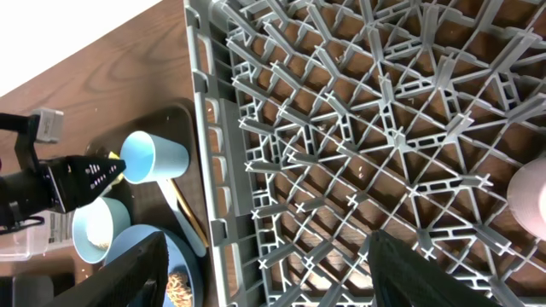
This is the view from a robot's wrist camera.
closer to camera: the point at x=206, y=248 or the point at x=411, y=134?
The point at x=411, y=134, it seems.

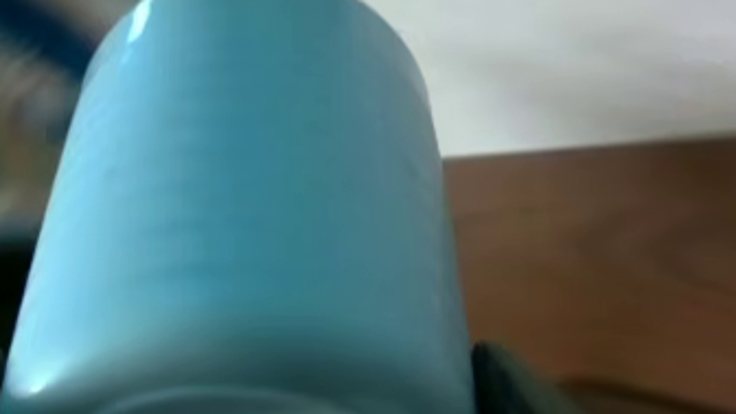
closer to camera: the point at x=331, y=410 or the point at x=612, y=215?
The point at x=331, y=410, it seems.

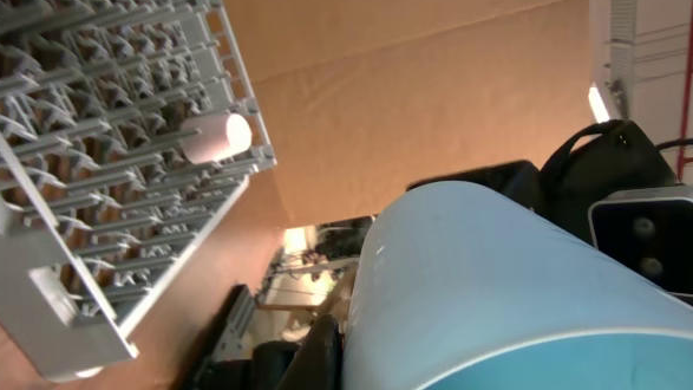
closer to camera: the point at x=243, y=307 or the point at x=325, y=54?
The point at x=243, y=307, it seems.

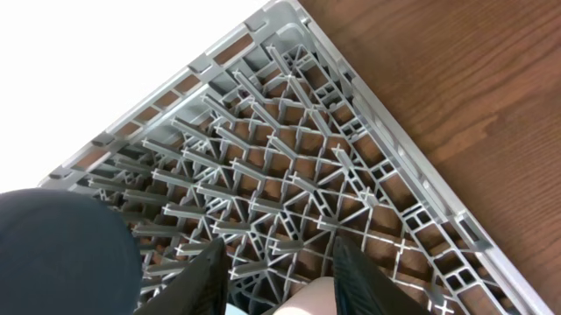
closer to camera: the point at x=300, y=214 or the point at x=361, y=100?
The point at x=361, y=100, it seems.

